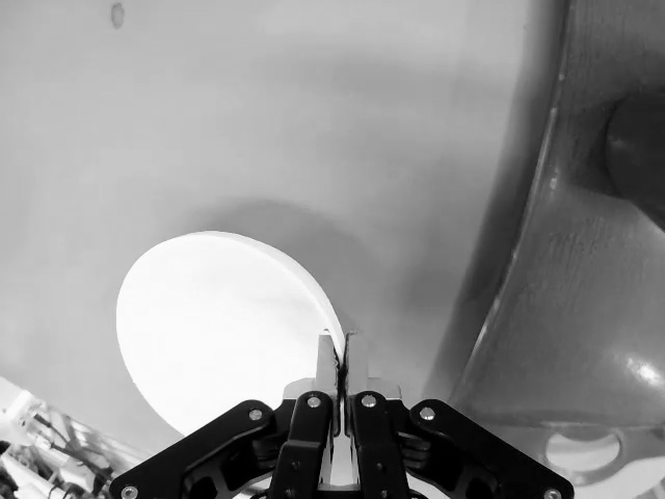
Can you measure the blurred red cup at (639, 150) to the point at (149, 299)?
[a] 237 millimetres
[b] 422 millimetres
a
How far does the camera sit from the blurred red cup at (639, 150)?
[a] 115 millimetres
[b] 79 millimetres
a
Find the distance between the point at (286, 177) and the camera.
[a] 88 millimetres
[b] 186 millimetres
b
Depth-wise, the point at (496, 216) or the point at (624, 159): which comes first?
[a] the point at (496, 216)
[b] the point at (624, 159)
b
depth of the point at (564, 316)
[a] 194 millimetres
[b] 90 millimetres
a
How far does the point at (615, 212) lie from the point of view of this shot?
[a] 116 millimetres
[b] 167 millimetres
b
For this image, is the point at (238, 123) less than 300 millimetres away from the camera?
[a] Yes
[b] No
a
